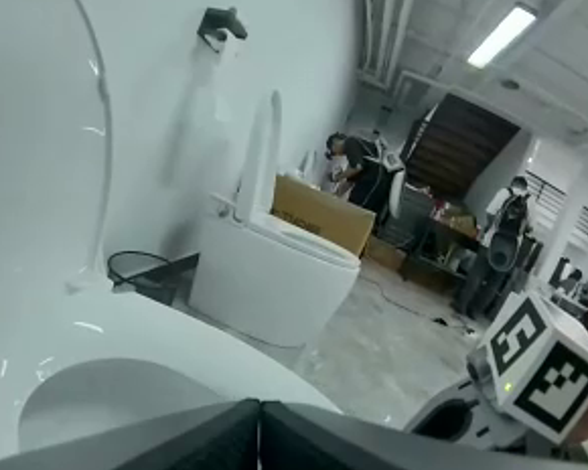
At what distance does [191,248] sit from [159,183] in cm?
55.4

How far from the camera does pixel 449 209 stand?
418.8 centimetres

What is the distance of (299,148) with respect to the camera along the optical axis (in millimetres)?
2827

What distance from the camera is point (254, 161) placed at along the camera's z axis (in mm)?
1104

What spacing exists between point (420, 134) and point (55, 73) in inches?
212.01

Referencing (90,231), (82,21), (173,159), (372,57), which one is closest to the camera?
(82,21)

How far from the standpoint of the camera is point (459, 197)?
527.2 centimetres

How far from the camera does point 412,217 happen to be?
4.043m

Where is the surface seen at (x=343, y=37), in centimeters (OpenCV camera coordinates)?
(50.5, -187.1, 266.6)

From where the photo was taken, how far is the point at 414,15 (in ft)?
9.471

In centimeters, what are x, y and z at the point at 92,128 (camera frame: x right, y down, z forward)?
(-27.9, -15.6, 36.6)

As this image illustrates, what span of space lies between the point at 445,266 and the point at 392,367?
9.106 feet

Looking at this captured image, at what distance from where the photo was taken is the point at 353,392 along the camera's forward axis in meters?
1.197

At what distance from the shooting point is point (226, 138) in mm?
1407

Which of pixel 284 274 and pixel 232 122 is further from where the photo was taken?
pixel 232 122

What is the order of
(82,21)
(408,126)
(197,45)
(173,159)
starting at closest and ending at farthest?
(82,21), (197,45), (173,159), (408,126)

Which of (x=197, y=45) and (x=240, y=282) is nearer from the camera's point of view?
(x=197, y=45)

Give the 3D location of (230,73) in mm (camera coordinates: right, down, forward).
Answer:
(-254, -685, 1198)

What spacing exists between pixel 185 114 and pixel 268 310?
0.820 m

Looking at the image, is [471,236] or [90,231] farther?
[471,236]

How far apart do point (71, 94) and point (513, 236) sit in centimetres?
378.0

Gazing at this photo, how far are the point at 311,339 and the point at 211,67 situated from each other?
1.197 meters

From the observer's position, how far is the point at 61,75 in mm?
298
